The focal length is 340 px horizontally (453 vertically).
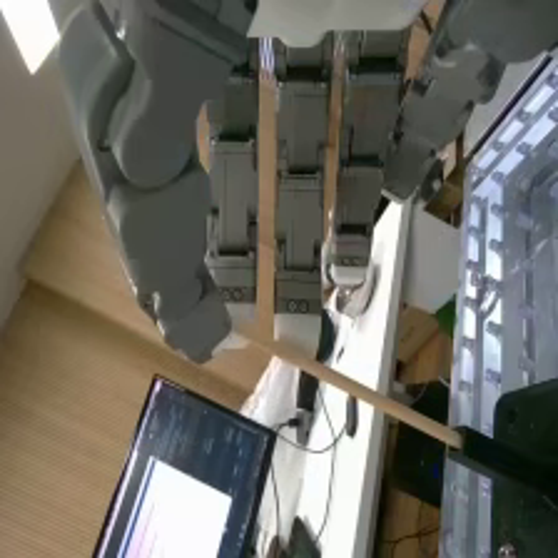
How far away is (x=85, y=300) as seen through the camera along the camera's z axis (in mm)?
2380

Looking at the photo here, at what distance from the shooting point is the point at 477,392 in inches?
8.82

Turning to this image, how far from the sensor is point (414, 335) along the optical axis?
188.6 cm

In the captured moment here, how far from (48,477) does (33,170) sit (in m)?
1.53

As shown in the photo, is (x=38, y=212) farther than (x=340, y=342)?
Yes

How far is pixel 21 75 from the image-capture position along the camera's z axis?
203.9 cm

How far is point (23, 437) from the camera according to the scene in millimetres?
2195

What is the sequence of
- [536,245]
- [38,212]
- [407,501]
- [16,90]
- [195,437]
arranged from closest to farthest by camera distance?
[536,245] → [195,437] → [407,501] → [16,90] → [38,212]

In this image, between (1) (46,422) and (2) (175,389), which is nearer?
(2) (175,389)

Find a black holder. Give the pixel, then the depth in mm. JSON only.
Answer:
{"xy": [509, 467], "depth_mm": 146}

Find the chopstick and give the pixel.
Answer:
(349, 384)

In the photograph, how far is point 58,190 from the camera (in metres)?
2.60

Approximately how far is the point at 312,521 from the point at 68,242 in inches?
99.32

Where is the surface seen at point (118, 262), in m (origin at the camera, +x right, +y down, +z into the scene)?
(-1.203, -0.083, 2.491)

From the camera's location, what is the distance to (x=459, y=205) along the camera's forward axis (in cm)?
191.3

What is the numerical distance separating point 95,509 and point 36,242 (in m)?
1.47

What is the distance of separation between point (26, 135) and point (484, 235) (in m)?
2.72

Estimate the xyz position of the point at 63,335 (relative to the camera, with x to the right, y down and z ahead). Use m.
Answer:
(-1.565, 0.308, 2.419)

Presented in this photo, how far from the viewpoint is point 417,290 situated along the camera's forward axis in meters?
0.65
